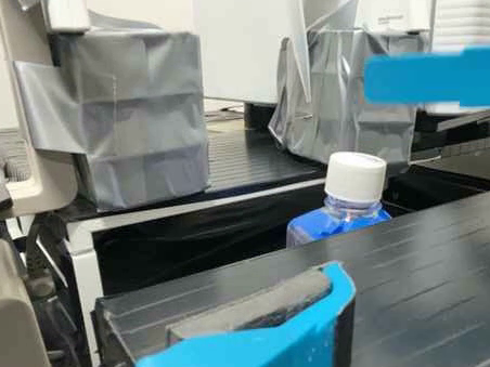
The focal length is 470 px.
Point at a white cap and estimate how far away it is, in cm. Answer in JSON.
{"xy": [355, 181], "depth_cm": 31.2}
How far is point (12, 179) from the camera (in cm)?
50.3
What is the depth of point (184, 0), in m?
1.052
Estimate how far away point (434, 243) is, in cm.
27.0
